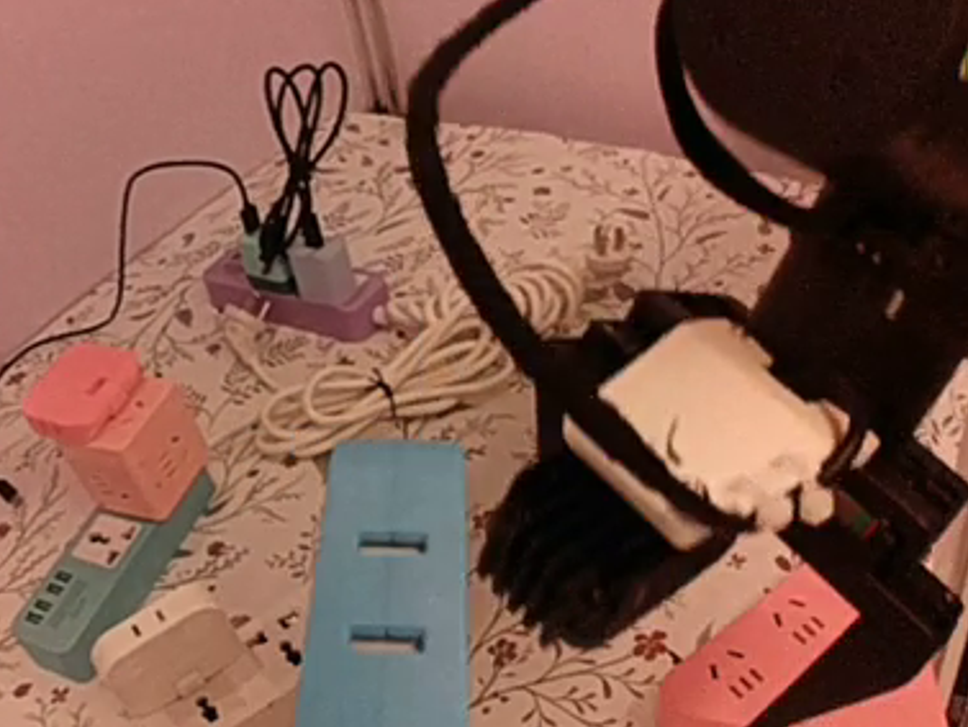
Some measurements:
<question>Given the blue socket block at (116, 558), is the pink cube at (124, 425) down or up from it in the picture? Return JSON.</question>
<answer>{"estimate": "up"}</answer>
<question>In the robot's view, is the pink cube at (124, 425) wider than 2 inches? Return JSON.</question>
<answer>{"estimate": true}</answer>
